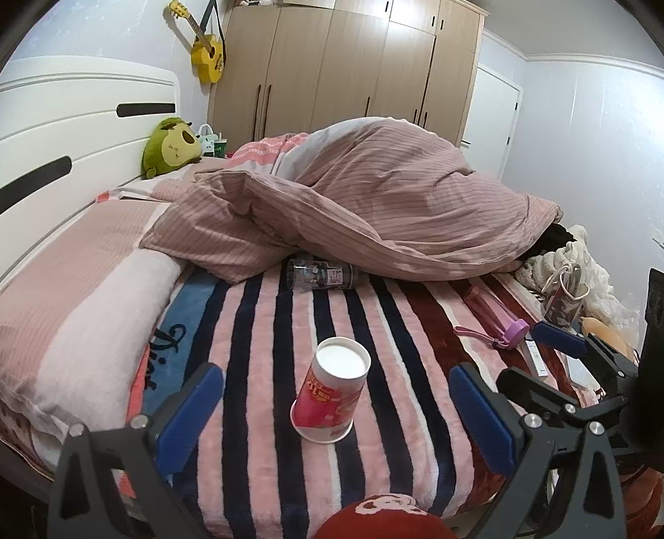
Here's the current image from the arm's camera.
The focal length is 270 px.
**How far off is the surface at (158, 344) from whoever took this picture? Tell me briefly.**
34.3 centimetres or so.

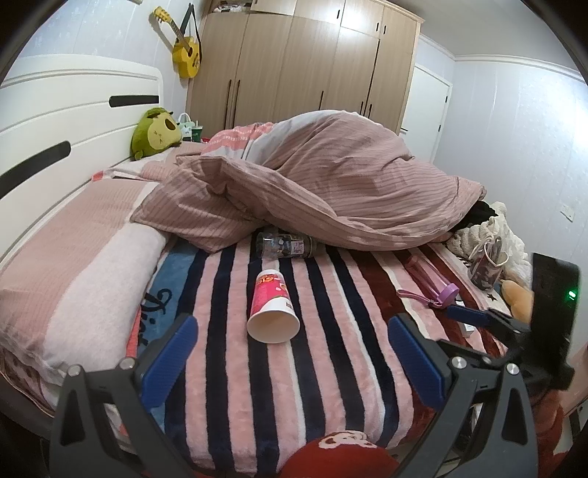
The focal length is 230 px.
**How far off is the surface at (289, 139) from whoever took this picture? Tell me briefly.**
61.3 centimetres or so.

